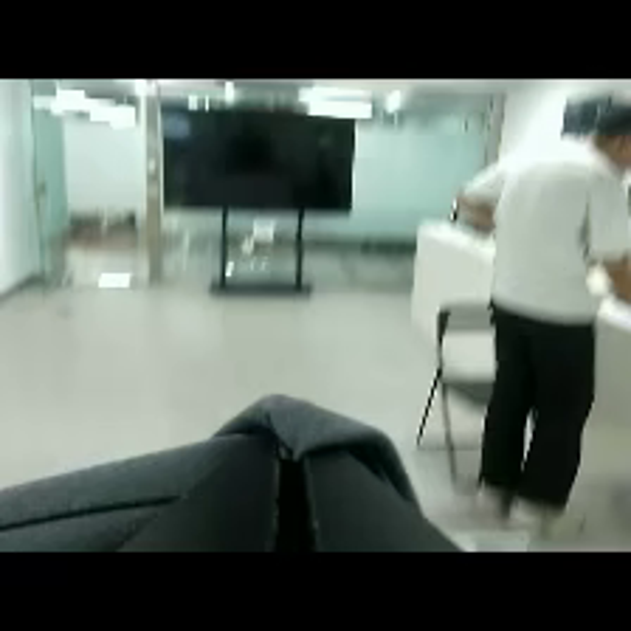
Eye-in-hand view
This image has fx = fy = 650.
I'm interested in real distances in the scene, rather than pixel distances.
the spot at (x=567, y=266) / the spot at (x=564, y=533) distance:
1.9 ft
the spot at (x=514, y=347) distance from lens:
4.4 ft
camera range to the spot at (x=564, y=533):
4.5 ft
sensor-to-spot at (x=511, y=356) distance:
4.4 ft
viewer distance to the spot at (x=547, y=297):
4.0 ft
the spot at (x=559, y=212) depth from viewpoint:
3.9 ft
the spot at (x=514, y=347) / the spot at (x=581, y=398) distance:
0.5 ft
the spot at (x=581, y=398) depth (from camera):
4.2 ft
